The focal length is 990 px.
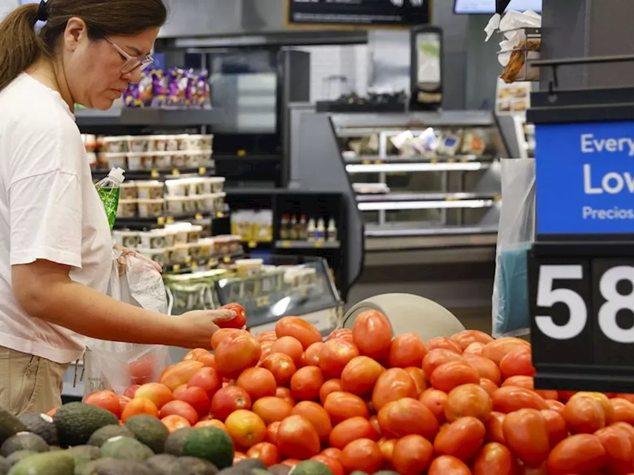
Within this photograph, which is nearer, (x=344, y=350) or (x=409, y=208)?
(x=344, y=350)

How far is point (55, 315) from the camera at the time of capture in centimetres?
204

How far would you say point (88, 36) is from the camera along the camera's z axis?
7.02 ft

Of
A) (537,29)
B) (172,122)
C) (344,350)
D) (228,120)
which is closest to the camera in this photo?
(344,350)

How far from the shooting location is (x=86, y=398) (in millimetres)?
2092

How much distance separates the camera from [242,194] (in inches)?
352

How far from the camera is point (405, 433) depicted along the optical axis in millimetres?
1655

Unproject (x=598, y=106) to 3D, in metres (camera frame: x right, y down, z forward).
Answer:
(0.38, -0.18, 1.37)

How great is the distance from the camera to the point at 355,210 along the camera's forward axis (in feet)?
28.3

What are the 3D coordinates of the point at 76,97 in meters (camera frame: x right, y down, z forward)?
(-0.54, -0.31, 2.22)

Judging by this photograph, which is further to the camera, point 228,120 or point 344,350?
point 228,120

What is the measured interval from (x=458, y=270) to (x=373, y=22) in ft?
9.17

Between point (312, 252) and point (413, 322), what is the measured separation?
660 cm

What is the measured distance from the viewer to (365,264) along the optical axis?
9.00 meters

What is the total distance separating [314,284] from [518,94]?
4360mm

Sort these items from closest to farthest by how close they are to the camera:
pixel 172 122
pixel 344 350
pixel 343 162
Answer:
pixel 344 350
pixel 172 122
pixel 343 162

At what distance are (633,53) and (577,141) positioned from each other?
107 centimetres

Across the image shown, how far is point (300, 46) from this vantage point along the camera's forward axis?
11.4 metres

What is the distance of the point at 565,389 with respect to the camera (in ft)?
4.55

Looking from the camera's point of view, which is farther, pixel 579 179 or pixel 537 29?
pixel 537 29

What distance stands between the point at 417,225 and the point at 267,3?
10.6 ft

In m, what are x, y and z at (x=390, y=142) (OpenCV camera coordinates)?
(0.67, -0.86, 9.06)

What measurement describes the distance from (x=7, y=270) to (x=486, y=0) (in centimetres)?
890
